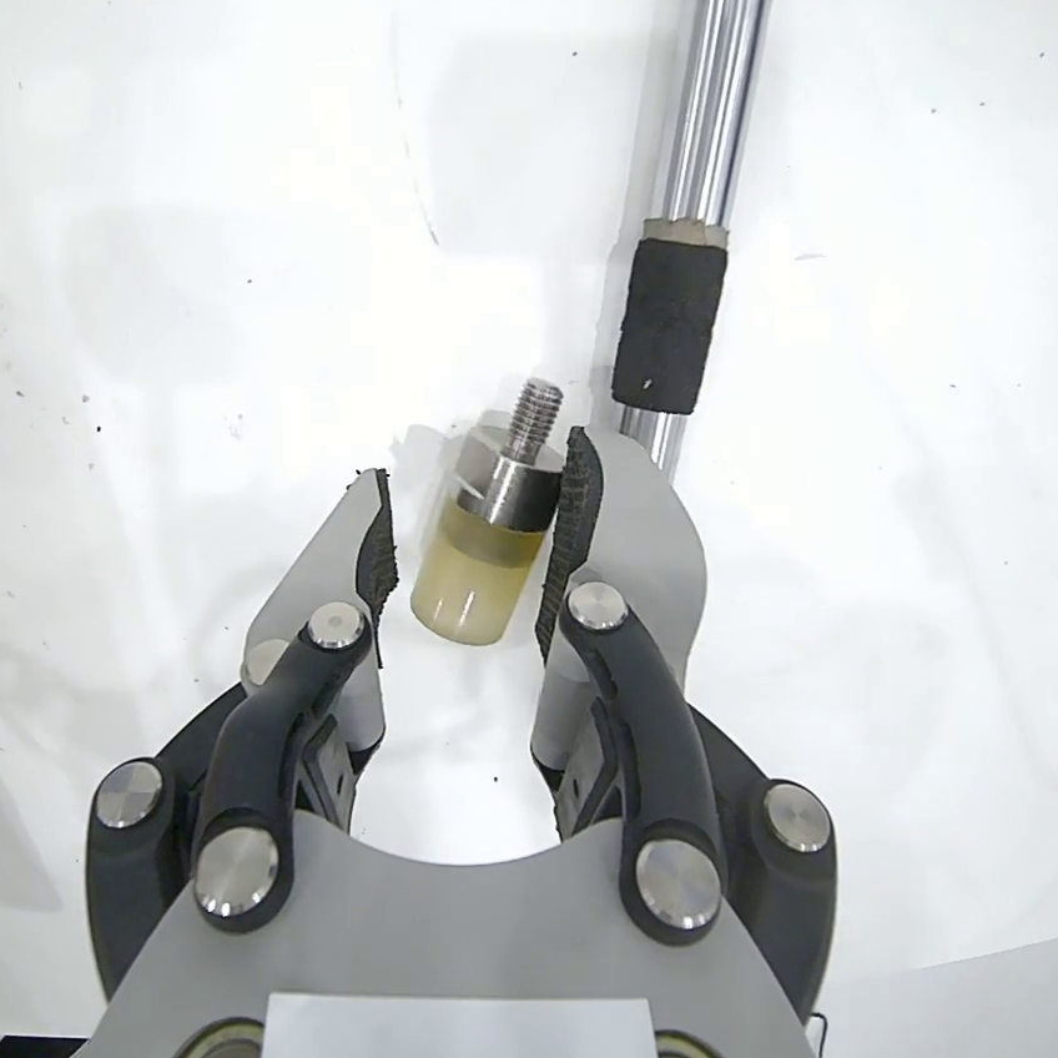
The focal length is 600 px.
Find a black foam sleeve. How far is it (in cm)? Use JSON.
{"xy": [670, 311], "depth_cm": 11.6}
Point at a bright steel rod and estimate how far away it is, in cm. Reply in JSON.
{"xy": [727, 11], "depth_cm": 10.5}
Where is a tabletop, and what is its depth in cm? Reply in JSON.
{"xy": [87, 137], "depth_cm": 13.1}
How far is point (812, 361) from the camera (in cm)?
13.2
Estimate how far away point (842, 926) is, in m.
0.18
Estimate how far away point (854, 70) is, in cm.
11.4
